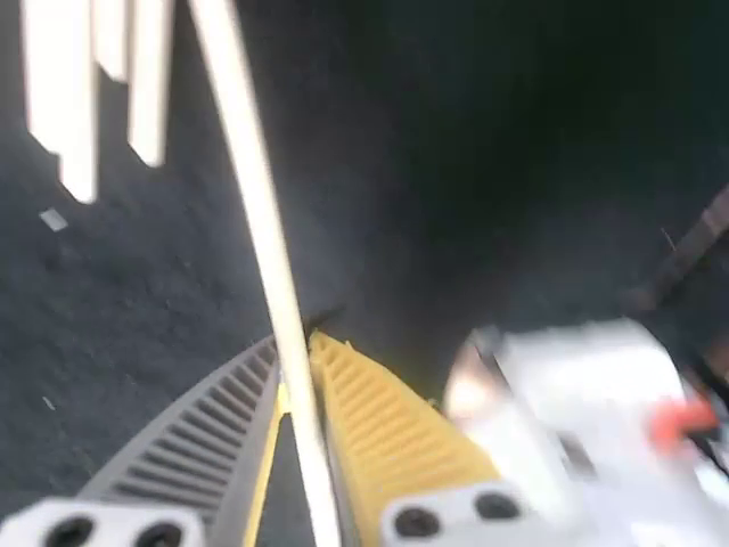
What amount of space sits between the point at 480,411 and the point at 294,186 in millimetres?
111

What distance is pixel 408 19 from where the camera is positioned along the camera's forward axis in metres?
0.132

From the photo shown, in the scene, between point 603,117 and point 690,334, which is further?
point 690,334

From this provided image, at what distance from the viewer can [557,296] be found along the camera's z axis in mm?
178

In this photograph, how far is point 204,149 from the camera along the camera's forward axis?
5.61 inches

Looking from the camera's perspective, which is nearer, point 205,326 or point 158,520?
point 158,520

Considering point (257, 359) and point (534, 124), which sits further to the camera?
point (534, 124)

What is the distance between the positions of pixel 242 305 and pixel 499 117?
0.097 metres

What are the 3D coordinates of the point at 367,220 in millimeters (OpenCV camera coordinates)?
(5, -14, 158)

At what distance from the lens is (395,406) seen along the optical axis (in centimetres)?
10.2

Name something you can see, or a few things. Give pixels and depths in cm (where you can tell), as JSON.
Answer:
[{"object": "loose chopsticks", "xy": [85, 92], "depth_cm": 13.2}, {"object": "black table", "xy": [456, 137], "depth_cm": 14.8}, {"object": "single chopstick", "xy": [256, 194]}]

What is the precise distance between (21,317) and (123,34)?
0.302 feet

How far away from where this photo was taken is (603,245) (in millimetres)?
170

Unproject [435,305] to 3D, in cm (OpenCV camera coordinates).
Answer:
(2.8, 1.4, 17.5)

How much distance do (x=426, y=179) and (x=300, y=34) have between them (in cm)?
5.3

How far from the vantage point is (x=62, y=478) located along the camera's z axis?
0.194 metres

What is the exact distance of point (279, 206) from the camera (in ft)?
0.502

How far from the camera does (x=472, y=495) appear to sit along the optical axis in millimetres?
76
